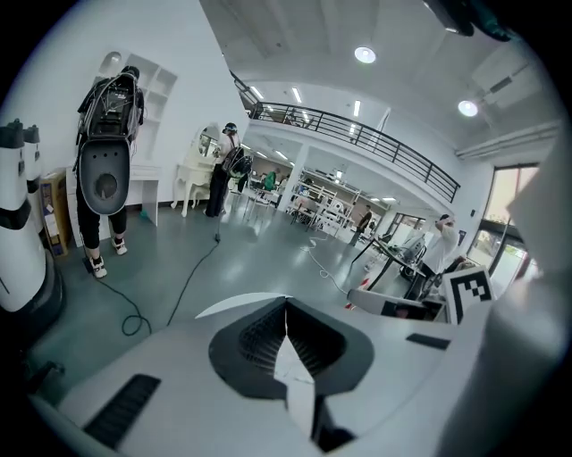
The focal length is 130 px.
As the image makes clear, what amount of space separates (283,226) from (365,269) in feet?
7.378

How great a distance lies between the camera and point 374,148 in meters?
3.401

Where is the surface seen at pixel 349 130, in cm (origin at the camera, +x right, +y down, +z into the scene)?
(205.8, -319.5, 351.1)

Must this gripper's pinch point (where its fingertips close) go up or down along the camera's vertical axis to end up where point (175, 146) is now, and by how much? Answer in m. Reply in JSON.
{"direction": "up", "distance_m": 1.313}

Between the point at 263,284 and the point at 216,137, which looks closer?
the point at 263,284

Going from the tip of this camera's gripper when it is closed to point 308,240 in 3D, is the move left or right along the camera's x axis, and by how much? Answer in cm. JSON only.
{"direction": "right", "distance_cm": 56.6}

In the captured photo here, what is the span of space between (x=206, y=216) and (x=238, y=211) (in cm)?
98.8

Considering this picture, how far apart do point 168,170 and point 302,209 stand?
348.6cm

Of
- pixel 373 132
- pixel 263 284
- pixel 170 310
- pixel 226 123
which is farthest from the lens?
pixel 373 132

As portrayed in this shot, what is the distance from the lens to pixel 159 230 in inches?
52.59

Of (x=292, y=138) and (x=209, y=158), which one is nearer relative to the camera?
(x=209, y=158)

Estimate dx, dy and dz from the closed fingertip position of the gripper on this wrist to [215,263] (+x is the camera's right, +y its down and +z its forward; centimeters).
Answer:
(-75.0, 31.2, 122.9)

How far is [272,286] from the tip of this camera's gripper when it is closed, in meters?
1.405

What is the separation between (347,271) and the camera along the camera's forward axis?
239.1 centimetres

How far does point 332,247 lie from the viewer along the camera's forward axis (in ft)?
11.001

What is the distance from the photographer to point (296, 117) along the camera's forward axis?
164.33 inches

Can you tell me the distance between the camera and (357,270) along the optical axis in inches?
102.52

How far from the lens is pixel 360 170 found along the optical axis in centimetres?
450.2

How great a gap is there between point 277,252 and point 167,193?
6.852 feet

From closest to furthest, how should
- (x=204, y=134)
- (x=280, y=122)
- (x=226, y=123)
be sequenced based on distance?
(x=204, y=134)
(x=226, y=123)
(x=280, y=122)

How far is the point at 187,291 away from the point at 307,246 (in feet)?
7.538

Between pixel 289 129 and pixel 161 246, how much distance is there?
15.550 feet

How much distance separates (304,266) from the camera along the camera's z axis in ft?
6.620

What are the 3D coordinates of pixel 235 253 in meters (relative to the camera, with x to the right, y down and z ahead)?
(-0.628, 0.306, 1.648)

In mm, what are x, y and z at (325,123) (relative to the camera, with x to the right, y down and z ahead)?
(1362, -3551, 3700)

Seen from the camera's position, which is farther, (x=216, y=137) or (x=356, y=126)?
(x=356, y=126)

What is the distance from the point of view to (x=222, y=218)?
244.4cm
